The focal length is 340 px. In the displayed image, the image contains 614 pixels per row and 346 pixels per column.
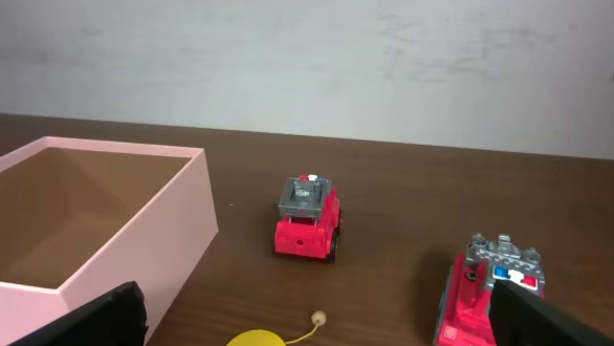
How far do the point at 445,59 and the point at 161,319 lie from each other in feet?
1.722

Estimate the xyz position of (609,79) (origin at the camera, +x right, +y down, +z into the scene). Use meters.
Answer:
(0.457, -0.142, 0.508)

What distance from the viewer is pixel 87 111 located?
0.708 m

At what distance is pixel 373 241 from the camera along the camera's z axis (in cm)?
37.5

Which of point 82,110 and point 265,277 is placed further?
point 82,110

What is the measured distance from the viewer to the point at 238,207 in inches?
17.04

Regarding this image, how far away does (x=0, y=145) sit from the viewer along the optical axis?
595 mm

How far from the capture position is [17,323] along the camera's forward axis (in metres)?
0.201

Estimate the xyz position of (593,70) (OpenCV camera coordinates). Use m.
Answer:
(0.432, -0.154, 0.507)

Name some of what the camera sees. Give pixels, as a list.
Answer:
- string (304,337)

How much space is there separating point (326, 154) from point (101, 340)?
0.503m

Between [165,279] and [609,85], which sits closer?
[165,279]

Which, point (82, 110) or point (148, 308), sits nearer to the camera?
point (148, 308)

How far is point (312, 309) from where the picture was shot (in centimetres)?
29.6

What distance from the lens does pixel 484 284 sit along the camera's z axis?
0.734 ft

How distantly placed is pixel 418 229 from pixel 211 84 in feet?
1.478

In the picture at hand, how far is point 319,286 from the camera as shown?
31.8cm

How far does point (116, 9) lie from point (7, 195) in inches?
16.45
